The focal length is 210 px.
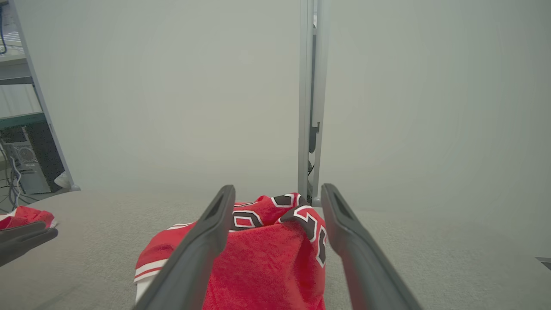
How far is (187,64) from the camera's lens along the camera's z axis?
618 millimetres

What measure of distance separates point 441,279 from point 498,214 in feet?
1.892

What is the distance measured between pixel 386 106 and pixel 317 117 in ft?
0.619

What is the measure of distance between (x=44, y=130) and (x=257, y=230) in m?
1.558

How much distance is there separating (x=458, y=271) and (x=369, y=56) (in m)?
0.518

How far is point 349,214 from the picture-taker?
0.277ft

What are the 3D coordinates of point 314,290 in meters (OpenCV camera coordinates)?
(0.035, 0.108, 0.192)

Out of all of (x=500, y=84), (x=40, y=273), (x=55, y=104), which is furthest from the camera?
(x=55, y=104)

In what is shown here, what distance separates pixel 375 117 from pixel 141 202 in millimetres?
627

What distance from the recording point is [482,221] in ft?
2.028

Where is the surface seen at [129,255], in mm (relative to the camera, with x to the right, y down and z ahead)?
(-206, 116, 294)

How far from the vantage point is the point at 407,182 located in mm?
631

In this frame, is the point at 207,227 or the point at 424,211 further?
the point at 424,211

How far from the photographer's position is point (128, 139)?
0.724m

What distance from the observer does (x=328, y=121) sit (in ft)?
2.050

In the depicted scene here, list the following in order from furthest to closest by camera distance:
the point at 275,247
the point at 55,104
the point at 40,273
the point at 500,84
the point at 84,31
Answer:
the point at 55,104
the point at 84,31
the point at 500,84
the point at 40,273
the point at 275,247

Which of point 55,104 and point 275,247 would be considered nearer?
point 275,247

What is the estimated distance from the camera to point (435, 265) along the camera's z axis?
0.273 metres

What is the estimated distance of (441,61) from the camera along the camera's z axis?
20.36 inches

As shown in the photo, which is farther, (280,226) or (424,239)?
(424,239)

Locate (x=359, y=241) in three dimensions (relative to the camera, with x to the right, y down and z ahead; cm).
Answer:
(2.8, 2.3, 7.2)

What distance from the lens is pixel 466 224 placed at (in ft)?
1.205

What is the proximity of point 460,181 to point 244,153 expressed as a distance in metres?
0.646
